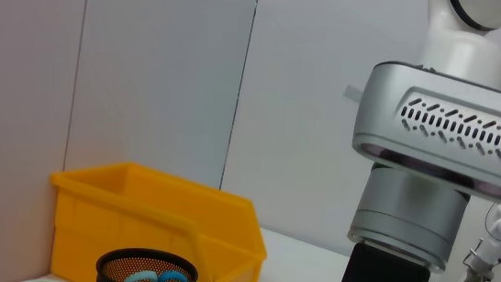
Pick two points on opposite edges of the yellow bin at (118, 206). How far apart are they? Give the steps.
Actual span ~ 23.6 cm
Edge pixels: (57, 209), (259, 271)
Span in the image = sqrt((259 - 57)**2 + (271 - 209)**2) = 211 px
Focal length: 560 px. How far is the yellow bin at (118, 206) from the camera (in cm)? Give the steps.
Depth = focal length * actual span / span in the image = 560 * 23.6 / 211 = 62.6 cm
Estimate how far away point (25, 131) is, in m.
0.56
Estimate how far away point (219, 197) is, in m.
0.68
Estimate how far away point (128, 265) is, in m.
0.49
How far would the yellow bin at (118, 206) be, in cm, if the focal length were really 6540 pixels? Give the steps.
Depth = focal length * actual span / span in the image = 6540 * 23.6 / 211 = 731.5 cm
